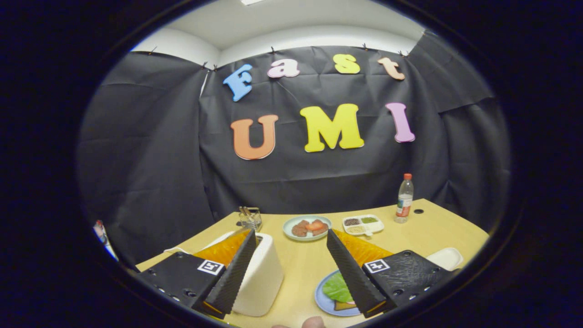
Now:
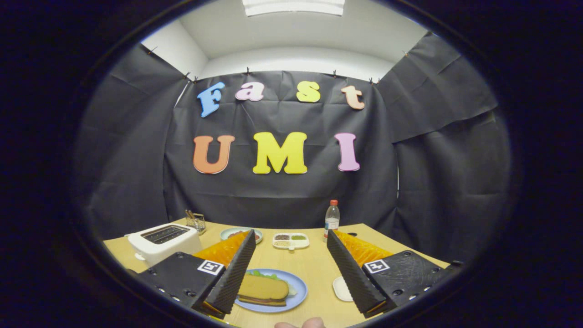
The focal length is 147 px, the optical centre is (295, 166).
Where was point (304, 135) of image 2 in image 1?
[355, 107]
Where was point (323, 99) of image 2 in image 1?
[363, 70]
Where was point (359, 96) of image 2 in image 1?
[396, 67]
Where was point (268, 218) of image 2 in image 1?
[327, 201]
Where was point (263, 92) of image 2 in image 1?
[298, 67]
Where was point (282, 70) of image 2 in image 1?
[311, 46]
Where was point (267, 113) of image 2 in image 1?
[308, 87]
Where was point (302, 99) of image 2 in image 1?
[343, 71]
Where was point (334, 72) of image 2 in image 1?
[364, 45]
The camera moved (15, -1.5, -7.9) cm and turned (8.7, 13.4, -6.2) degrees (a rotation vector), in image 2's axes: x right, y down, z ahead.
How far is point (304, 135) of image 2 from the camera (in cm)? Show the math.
Same point in image 1: (355, 107)
Lens distortion: too large to triangulate
Depth by eye ~ 100.3 cm
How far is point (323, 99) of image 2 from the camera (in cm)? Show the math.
Same point in image 1: (363, 70)
Lens distortion: too large to triangulate
Depth by eye ~ 104.4 cm
